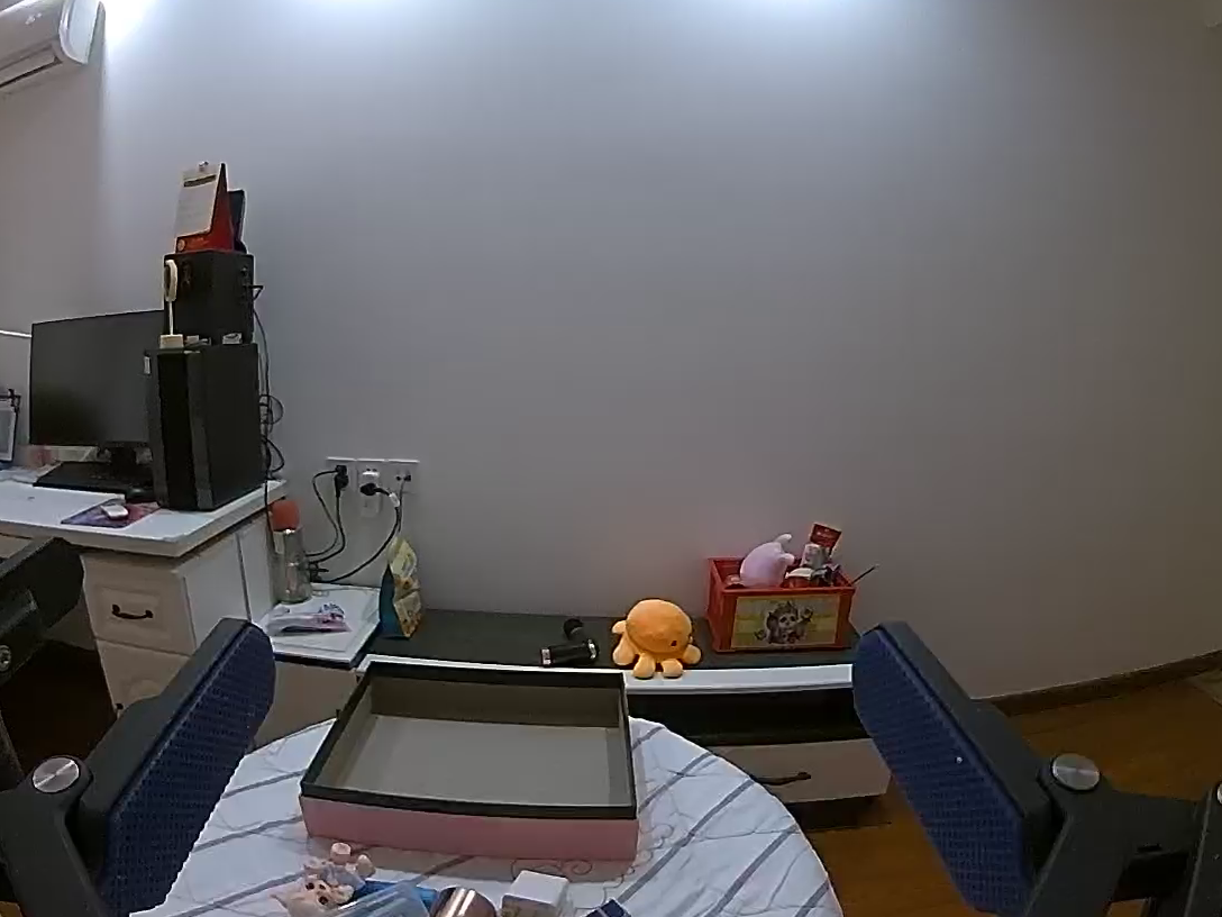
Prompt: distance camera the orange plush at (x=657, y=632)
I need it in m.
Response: Approximately 1.411 m.

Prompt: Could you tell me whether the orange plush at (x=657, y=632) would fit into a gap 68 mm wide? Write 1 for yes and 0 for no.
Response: 0

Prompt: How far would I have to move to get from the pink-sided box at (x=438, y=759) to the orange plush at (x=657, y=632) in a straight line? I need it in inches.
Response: The distance is about 34.0 in.

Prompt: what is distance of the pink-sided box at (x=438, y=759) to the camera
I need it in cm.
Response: 61.8 cm from the camera.

